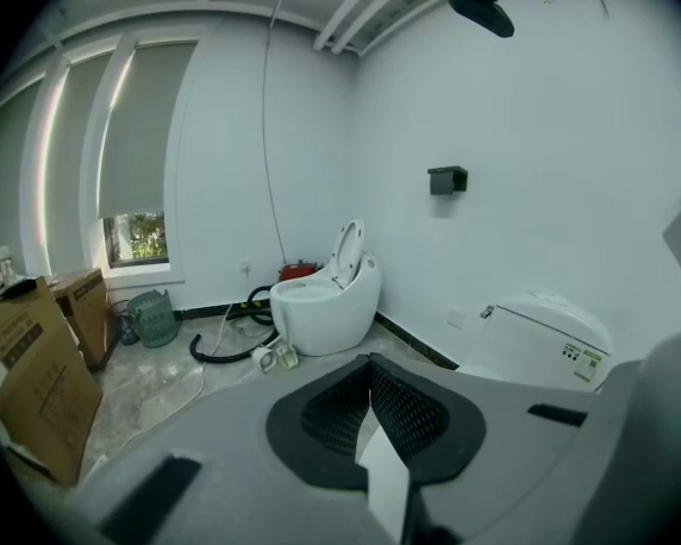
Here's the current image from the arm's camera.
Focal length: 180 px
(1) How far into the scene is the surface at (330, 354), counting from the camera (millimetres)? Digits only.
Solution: 1071
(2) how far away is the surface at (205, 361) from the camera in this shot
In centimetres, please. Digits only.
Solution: 90.3
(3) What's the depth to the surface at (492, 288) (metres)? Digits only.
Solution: 0.644
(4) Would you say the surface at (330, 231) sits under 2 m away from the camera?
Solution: yes
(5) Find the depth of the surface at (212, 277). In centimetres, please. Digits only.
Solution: 133.9
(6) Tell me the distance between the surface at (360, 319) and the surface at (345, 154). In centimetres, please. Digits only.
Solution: 144.7
